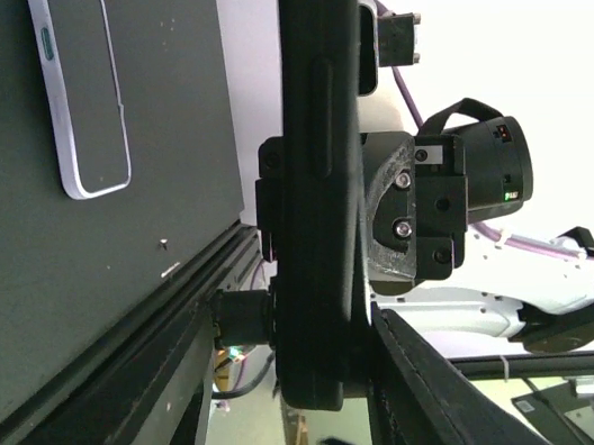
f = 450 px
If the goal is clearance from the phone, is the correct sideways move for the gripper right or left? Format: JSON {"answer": "right"}
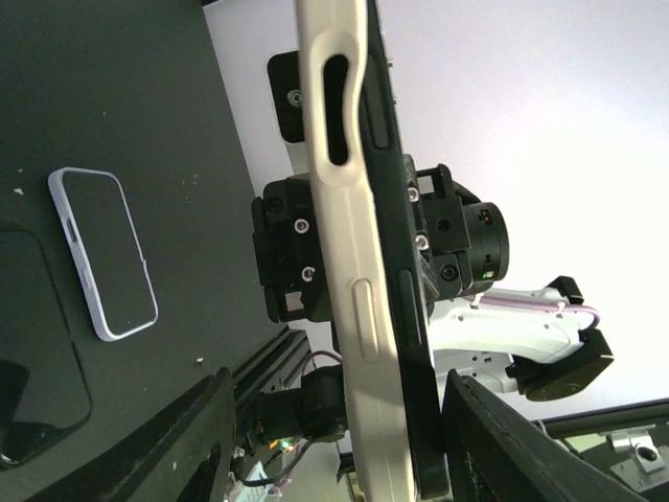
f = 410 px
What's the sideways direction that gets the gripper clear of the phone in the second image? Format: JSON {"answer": "right"}
